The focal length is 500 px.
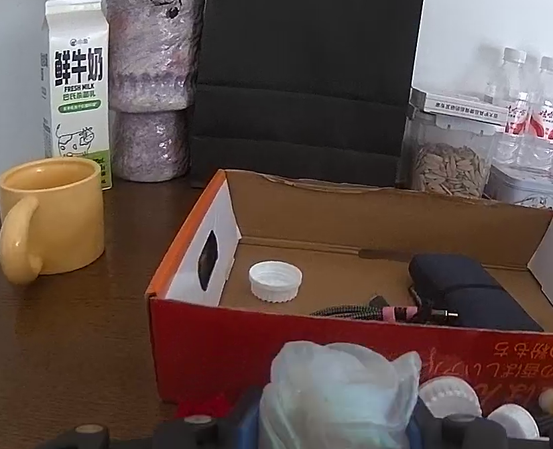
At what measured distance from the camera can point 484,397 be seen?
0.252 metres

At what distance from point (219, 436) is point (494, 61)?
0.705 meters

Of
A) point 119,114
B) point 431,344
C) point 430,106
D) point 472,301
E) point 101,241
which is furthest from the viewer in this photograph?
point 119,114

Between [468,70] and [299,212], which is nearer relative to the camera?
[299,212]

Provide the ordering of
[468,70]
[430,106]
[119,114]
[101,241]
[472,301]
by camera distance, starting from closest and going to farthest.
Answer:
[472,301] < [101,241] < [430,106] < [119,114] < [468,70]

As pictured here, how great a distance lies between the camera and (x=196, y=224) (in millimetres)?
341

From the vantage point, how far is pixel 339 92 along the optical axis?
1.889 feet

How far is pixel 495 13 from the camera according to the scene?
0.628 m

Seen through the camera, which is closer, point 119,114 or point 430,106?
point 430,106

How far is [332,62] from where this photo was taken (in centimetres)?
56.4

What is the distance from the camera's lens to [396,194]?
44.4cm

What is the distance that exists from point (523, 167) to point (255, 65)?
39.4 centimetres

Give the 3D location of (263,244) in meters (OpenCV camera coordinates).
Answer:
(-0.012, 0.019, 0.469)

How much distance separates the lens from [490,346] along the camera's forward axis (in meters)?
0.237

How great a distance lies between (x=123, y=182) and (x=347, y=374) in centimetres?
54.8

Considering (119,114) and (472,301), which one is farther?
(119,114)

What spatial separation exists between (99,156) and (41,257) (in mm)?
218

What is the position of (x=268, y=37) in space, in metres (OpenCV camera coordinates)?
(-0.013, -0.220, 0.561)

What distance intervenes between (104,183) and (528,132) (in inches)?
22.56

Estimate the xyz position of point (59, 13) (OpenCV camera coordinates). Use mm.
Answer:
(-253, -247, 504)

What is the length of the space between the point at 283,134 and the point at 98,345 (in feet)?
1.193

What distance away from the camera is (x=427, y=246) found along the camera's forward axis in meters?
0.461

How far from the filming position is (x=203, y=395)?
26.3 cm
